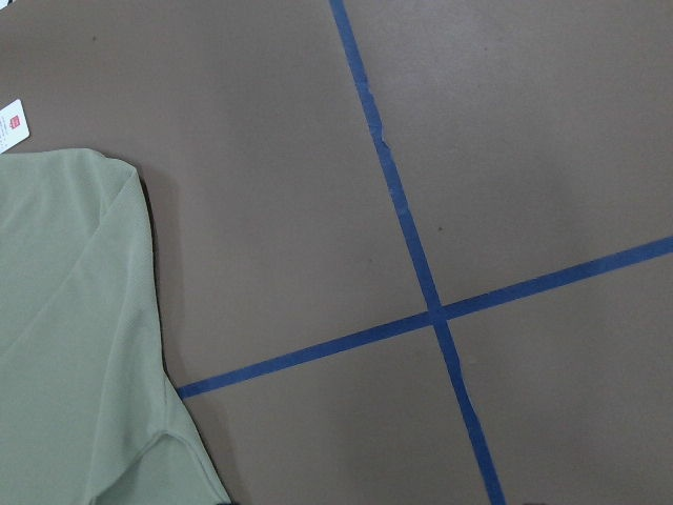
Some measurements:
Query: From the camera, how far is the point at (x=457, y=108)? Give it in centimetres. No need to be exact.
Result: approx. 35 centimetres
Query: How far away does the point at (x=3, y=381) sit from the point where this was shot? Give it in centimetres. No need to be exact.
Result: approx. 44 centimetres
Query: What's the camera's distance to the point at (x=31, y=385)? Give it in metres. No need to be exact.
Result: approx. 0.43 metres
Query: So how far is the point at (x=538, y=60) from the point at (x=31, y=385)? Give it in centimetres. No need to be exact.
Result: approx. 49 centimetres
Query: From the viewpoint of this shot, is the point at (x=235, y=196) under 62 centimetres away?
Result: yes
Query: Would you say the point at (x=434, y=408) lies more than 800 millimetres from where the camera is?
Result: no
